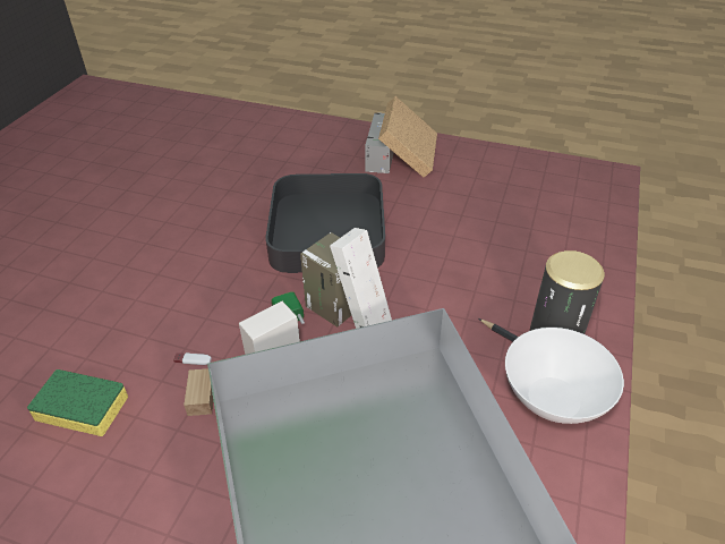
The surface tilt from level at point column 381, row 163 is 90°.
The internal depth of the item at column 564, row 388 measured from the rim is 5 centimeters.
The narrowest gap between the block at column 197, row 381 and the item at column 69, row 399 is 7 centimeters.
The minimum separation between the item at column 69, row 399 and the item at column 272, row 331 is 14 centimeters.
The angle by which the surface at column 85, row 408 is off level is 0°.
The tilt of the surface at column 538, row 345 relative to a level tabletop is 60°.
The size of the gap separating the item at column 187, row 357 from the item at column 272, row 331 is 4 centimeters.
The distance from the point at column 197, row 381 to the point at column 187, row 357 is 5 centimeters.
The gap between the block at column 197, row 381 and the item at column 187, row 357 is 2 centimeters.
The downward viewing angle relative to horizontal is 43°.
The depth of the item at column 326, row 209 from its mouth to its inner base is 4 centimeters.
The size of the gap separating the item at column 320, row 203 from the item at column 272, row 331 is 12 centimeters.
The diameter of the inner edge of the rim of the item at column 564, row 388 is 13 centimeters.
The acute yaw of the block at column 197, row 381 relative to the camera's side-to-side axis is 85°.
